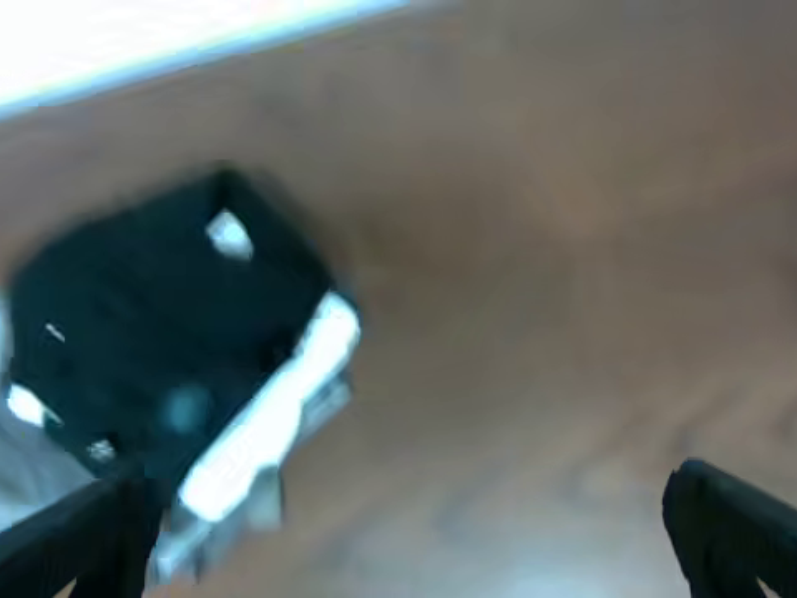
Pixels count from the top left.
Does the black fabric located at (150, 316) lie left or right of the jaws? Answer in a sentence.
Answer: Relative to the gripper, the black fabric located at (150, 316) is on the left.
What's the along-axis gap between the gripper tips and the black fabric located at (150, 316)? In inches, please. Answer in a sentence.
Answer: The approach-axis offset between the TCP and the black fabric located at (150, 316) is 10 in.
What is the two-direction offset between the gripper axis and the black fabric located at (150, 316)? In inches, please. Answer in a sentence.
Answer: In the end effector's frame, pointing the fingers straight at the black fabric located at (150, 316) calls for a shift of 7 in left and 4 in down.
